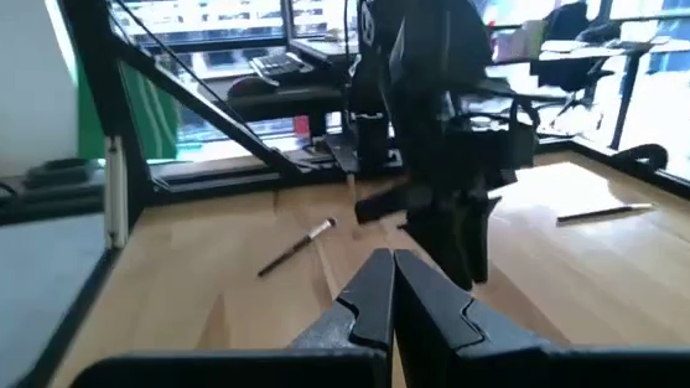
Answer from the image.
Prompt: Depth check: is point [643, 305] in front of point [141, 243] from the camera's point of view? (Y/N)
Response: Y

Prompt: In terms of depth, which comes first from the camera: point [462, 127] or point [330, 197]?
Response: Point [462, 127] is closer.

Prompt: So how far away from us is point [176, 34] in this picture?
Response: That's 323.3 centimetres.

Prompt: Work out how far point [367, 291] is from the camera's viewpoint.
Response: 7.8 centimetres.

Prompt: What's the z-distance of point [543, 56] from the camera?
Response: That's 224.7 centimetres.

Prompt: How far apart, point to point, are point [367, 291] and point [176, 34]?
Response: Roughly 366.6 centimetres in a straight line.

